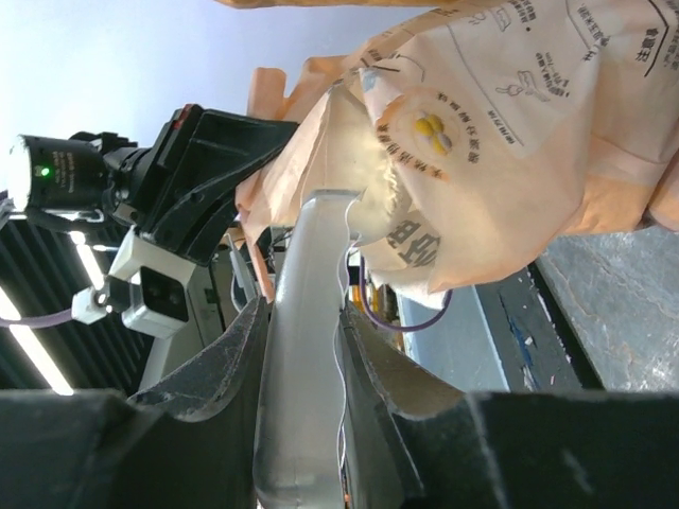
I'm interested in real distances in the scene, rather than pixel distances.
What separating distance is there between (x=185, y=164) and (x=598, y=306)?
0.315 meters

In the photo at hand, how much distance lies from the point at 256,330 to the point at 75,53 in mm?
859

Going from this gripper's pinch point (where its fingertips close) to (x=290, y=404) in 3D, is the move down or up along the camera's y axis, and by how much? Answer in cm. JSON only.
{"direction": "down", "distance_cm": 2.2}

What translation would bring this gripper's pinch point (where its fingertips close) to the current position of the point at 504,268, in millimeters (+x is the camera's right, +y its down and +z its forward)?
(78, -12, 40)

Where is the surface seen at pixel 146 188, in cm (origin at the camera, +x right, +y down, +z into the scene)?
(-13.6, -4.7, 31.4)

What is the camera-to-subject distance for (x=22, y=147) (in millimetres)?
313

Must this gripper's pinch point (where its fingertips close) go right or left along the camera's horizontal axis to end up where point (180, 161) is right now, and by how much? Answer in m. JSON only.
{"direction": "left", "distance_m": 0.099}

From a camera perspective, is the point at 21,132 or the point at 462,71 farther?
the point at 21,132

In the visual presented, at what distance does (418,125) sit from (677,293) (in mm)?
191

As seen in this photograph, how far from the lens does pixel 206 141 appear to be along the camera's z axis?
312 millimetres

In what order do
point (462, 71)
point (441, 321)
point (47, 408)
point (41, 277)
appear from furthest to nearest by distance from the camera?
1. point (41, 277)
2. point (441, 321)
3. point (462, 71)
4. point (47, 408)

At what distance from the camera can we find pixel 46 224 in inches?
13.35

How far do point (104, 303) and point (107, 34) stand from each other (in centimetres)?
63.4

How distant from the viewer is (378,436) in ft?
0.202

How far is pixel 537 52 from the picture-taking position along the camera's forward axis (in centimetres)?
20.6

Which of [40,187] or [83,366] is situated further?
[83,366]

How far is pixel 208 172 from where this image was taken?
310 mm

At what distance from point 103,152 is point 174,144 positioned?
0.393 ft

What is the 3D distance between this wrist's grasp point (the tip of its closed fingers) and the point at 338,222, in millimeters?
34

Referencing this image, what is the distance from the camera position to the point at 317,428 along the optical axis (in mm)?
117

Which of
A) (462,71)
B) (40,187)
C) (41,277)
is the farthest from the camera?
(41,277)

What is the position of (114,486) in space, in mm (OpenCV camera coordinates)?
(-19, 19, 36)

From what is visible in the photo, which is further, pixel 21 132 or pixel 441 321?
pixel 21 132

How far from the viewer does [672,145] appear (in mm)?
207

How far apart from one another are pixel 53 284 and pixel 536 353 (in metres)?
3.195

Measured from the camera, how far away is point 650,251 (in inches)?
11.51

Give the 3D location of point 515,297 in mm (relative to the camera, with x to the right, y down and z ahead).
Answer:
(179, 44, 481)
